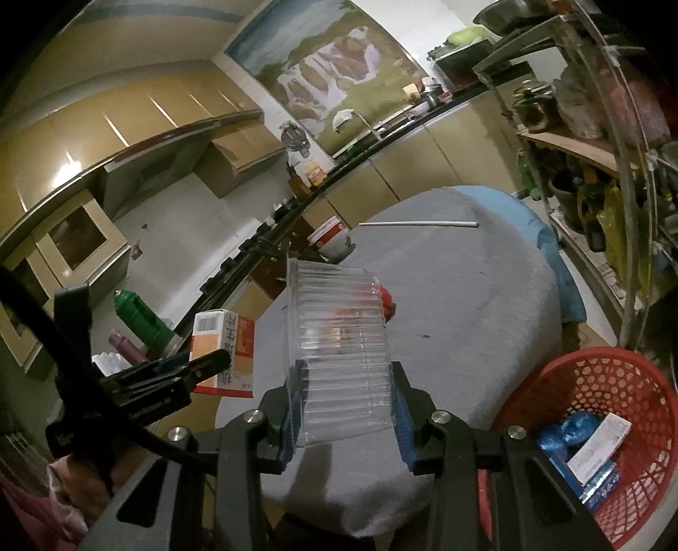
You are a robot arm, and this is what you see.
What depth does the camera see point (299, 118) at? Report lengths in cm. It's roughly 186 cm from the lens.
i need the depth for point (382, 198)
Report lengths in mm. About 1637 mm from the camera.
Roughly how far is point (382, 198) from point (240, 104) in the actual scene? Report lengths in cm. Somewhere around 150 cm.
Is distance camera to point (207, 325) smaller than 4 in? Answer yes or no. no
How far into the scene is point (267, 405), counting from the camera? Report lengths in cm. Point (267, 405) sits about 9 cm away.
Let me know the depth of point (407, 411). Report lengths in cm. Around 9 cm.
